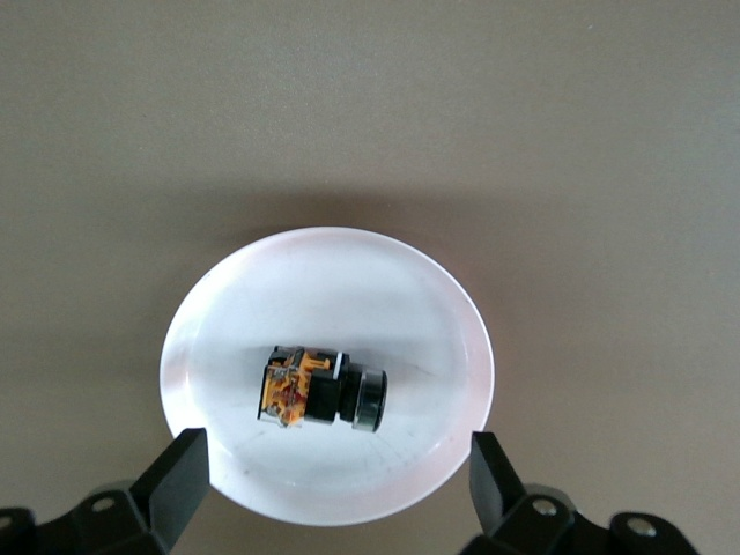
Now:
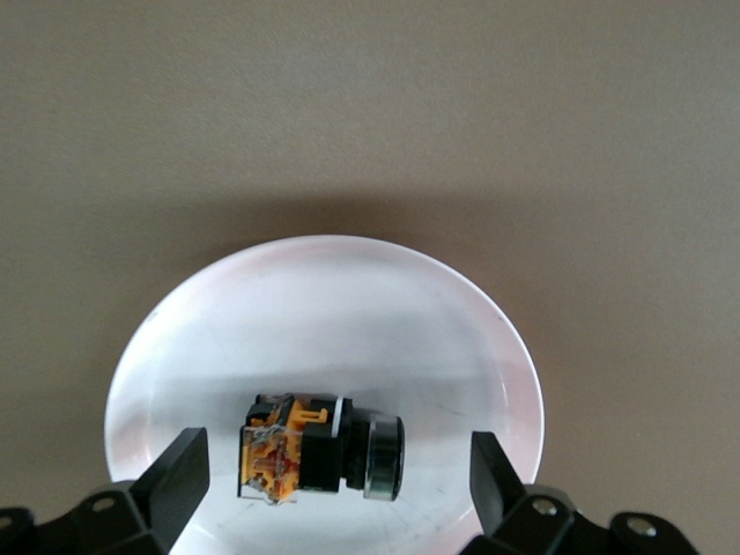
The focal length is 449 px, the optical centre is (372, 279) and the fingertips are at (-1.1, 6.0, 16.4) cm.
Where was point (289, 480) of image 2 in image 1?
[297, 409]
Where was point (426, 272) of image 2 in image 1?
[414, 262]
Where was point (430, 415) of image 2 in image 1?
[408, 373]
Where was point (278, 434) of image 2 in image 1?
[292, 373]
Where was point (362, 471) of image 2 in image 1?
[353, 407]
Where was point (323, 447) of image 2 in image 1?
[325, 386]
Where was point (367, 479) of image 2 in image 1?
[356, 414]
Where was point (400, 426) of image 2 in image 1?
[384, 377]
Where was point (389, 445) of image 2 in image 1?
[375, 390]
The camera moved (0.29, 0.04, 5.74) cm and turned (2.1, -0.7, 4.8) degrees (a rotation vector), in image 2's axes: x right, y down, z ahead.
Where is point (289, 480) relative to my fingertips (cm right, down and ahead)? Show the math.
In image 1: (297, 409)
Lens distortion: small
Corrected for the turn = (297, 409) rotated by (-2.1, 0.7, -4.8) degrees = (314, 432)
Disparity in y = 432 - 480 = -48 px
Pixels from centre = 432 - 279 = 153 px
Depth = (focal length * move down - pixels from centre * move ahead) / disparity = (449 * 0.04 - 153 * 5.74) / (-48) = (17.96 - 878.22) / (-48) = -860.26 / (-48) = 17.9 cm
Right of the camera = (x - centre x) * depth / focal length = (289 - 372) * 17.9 / 449 = -3.3 cm
Down from the camera = (y - centre y) * depth / focal length = (480 - 279) * 17.9 / 449 = 8.0 cm
From the fingertips = (right, down, depth) - fingertips = (-3.3, 8.0, 17.9) - (-1.1, 6.0, 16.4) = (-2.2, 2.0, 1.5) cm
Between the fingers? no
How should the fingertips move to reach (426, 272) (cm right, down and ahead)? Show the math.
In image 1: (414, 262)
Lens distortion: small
Corrected for the turn = (414, 262) rotated by (-2.1, 0.7, -4.8) degrees = (419, 275)
Disparity in x = 419 - 426 = -7 px, too small to triangulate
Depth by eye ~ 18.3 cm
Right of the camera = (x - centre x) * depth / focal length = (426 - 372) * 18.3 / 449 = 2.2 cm
Down from the camera = (y - centre y) * depth / focal length = (272 - 279) * 18.3 / 449 = -0.3 cm
From the fingertips = (right, down, depth) - fingertips = (2.2, -0.3, 18.3) - (-1.1, 6.0, 16.4) = (3.3, -6.3, 1.9) cm
Between the fingers? no
